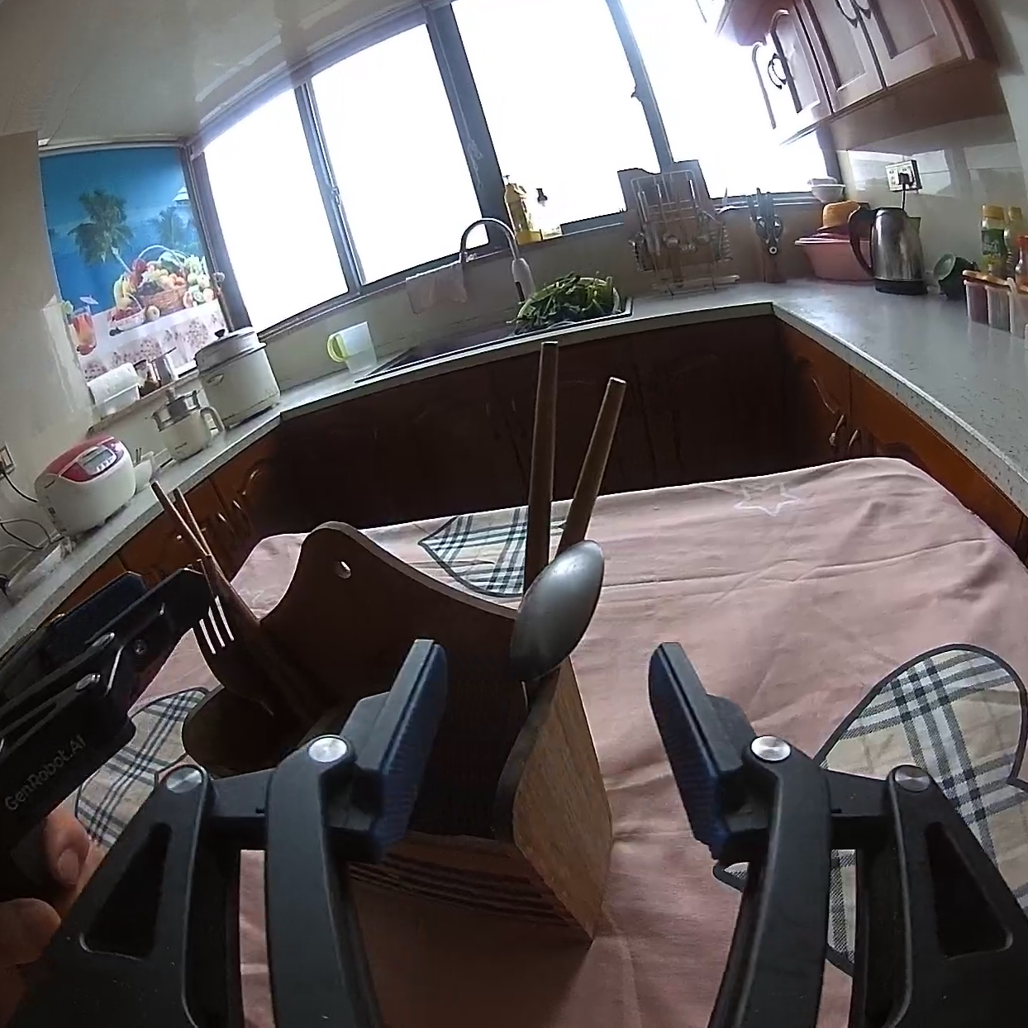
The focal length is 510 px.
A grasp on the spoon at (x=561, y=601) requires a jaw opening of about 0.6 in.
